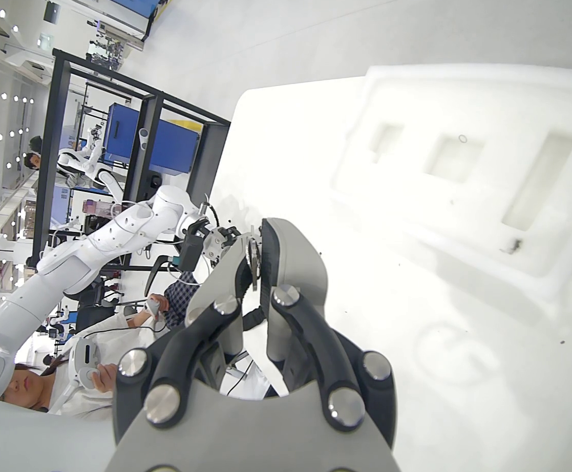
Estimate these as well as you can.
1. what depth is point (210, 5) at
Roughly 100.8 inches.
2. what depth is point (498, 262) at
Roughly 9.8 inches.
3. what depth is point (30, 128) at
Roughly 162.1 inches.
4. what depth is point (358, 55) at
Roughly 45.1 inches.
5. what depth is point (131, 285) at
Roughly 125.0 inches.
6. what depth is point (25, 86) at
Roughly 156.8 inches.
